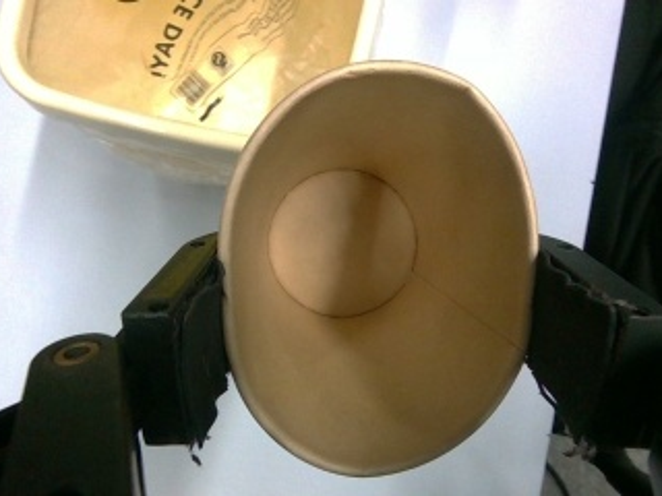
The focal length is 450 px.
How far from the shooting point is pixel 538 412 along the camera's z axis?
0.340 meters

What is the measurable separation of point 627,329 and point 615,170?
360mm

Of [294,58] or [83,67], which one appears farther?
[294,58]

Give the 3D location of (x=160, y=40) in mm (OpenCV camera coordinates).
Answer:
(-112, -137, 294)

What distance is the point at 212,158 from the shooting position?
22.1cm

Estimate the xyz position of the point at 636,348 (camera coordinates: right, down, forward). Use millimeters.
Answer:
(43, 14, 62)

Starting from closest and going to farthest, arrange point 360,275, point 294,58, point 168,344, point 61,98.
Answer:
point 168,344 < point 360,275 < point 61,98 < point 294,58

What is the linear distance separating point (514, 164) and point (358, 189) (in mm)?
76

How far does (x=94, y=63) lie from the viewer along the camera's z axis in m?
0.246

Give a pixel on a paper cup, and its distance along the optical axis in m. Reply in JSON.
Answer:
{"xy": [375, 275], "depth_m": 0.161}

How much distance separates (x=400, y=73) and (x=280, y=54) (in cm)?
28.0

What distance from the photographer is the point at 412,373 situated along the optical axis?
107 mm

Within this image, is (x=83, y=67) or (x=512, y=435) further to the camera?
(x=512, y=435)

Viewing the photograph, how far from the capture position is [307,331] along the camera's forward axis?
5.37 inches

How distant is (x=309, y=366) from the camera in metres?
0.107

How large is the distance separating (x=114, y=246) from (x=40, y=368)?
0.304 metres

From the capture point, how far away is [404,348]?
120mm

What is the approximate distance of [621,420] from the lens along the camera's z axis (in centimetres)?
6.7
